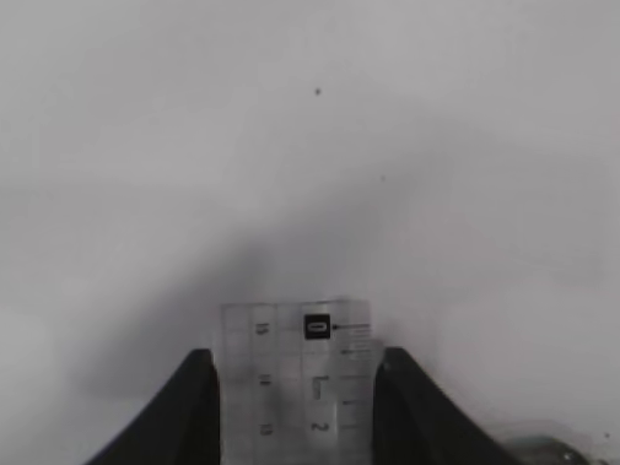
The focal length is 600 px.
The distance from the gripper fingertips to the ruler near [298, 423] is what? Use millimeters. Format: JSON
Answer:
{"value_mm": 12}
